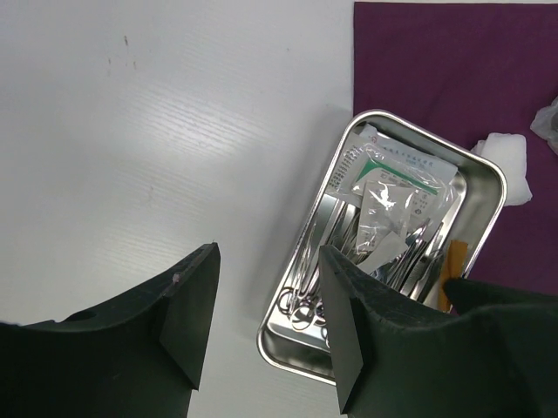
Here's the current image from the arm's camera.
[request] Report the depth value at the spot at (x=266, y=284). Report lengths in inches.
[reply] about 13 inches
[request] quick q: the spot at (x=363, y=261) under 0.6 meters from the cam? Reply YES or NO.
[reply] YES
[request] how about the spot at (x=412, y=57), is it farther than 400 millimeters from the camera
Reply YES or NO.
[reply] NO
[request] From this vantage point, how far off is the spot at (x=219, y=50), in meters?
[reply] about 0.29 meters
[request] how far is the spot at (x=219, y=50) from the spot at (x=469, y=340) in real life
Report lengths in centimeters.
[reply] about 31 centimeters
